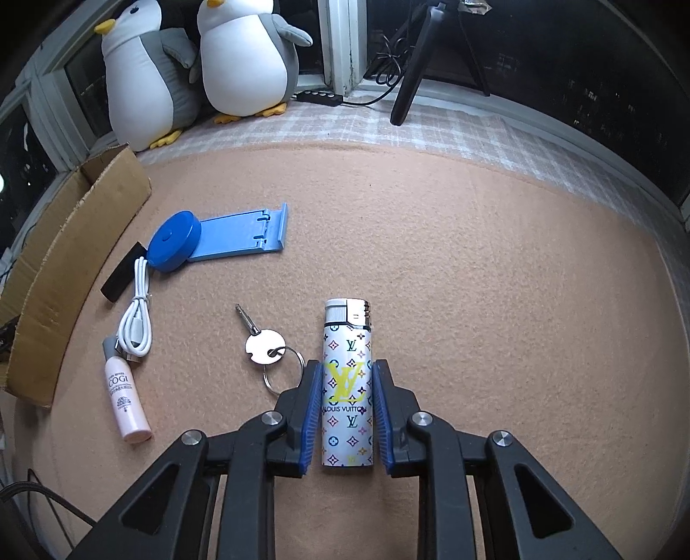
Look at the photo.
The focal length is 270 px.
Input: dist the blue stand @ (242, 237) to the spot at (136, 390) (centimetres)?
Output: 12.5
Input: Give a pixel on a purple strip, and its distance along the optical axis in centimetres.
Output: purple strip not found
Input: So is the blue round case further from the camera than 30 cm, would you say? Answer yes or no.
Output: no
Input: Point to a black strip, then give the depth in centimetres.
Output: (123, 278), 15.5 cm
